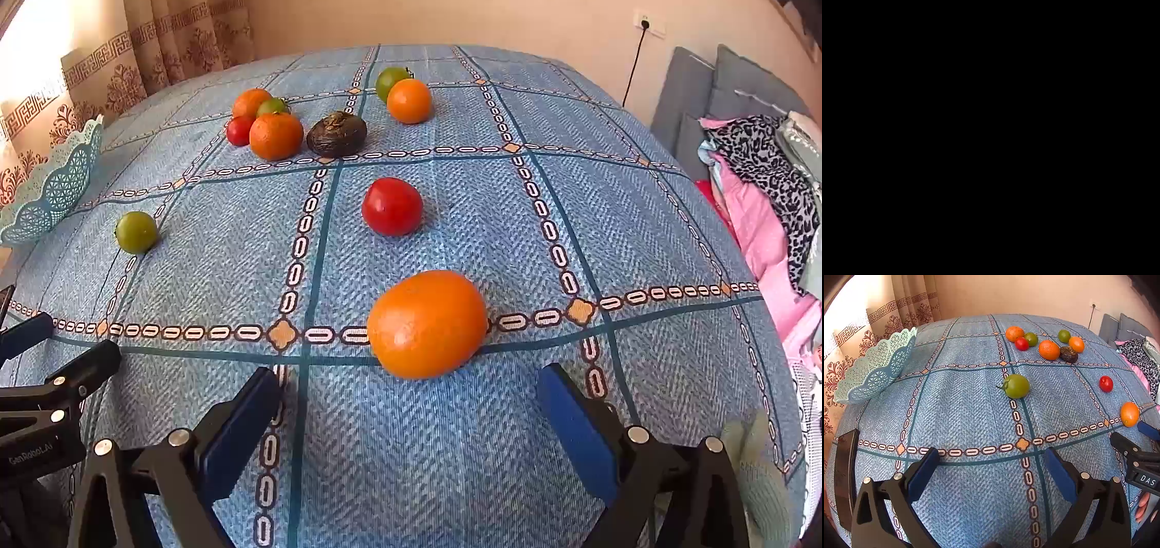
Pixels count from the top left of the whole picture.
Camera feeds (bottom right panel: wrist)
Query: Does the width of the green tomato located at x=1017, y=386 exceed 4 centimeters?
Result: no
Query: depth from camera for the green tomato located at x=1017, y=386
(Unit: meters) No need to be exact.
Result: 0.13
